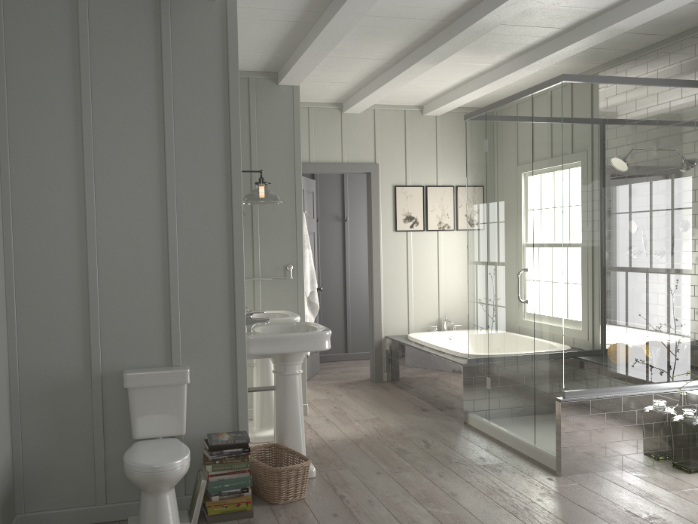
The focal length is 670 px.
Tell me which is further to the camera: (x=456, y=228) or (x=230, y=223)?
(x=456, y=228)

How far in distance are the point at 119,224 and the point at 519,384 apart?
2.77 metres

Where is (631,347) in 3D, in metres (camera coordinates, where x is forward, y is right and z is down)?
(4.16, 1.72, 0.52)

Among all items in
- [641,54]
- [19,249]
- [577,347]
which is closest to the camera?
[19,249]

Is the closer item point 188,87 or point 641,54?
point 188,87

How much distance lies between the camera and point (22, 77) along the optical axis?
319 cm

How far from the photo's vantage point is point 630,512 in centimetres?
346

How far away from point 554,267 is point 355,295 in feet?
13.5

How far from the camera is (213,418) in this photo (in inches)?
138

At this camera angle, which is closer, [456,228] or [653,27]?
[653,27]

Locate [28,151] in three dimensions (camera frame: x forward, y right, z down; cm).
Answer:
(320, -157, -54)

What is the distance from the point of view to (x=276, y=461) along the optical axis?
12.9 ft

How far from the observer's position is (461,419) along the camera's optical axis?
5202 millimetres

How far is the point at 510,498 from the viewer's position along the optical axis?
365 centimetres

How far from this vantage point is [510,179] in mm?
4532

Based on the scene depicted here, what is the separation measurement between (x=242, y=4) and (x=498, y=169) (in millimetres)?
2037

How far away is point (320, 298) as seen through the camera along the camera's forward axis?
310 inches

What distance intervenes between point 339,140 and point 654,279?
3350 millimetres

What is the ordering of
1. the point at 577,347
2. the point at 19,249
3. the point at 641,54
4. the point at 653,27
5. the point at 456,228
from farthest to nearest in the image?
the point at 456,228
the point at 641,54
the point at 653,27
the point at 577,347
the point at 19,249

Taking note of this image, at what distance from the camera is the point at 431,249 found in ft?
22.6

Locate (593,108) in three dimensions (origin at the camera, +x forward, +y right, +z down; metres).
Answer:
(4.04, 1.45, -0.90)

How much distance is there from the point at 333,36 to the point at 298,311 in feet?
7.32

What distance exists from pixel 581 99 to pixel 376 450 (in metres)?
2.57
